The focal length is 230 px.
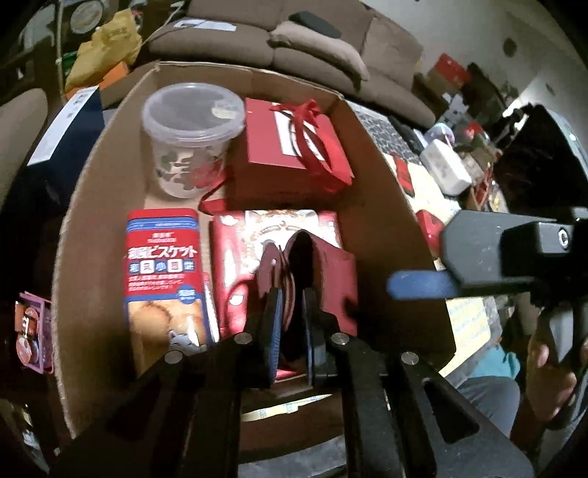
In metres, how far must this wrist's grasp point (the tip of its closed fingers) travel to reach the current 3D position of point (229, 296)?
0.11

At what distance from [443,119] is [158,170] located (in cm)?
240.4

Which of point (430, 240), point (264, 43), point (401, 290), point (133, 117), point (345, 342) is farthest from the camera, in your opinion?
point (264, 43)

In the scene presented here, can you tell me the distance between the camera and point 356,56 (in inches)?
33.90

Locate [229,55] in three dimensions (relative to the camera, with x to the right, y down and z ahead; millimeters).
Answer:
(-282, -818, 753)

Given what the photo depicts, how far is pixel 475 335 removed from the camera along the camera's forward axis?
0.36m

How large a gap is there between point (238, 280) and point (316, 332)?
15.2cm

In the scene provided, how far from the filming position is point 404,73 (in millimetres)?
1296

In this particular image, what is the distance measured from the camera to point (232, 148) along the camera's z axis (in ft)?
0.89

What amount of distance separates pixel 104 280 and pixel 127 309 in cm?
2.7

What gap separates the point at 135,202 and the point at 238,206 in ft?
0.40

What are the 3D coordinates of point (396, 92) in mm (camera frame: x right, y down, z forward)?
(695, -966, 1175)

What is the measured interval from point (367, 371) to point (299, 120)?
230 millimetres

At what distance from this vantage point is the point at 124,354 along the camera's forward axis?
11.8cm

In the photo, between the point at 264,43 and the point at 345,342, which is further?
the point at 264,43

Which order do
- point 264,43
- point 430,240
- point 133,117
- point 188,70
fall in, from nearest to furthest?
point 133,117
point 188,70
point 430,240
point 264,43

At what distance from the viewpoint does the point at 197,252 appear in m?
0.17

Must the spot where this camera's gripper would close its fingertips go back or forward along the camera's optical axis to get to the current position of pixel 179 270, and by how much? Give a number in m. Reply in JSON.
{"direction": "forward", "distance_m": 0.024}

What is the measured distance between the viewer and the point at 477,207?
540mm

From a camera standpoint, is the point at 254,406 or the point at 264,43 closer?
the point at 254,406

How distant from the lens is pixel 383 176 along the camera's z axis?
0.22 m

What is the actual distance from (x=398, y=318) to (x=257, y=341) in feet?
0.55

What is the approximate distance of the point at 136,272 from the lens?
14.0 cm

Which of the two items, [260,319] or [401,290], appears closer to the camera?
[260,319]

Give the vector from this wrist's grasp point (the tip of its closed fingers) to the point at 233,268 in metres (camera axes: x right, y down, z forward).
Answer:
(-0.061, -0.002, 0.096)

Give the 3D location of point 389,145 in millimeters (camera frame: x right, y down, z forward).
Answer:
(289, -271, 590)

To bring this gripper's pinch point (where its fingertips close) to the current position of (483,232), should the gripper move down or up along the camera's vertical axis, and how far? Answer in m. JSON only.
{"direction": "up", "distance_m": 0.036}
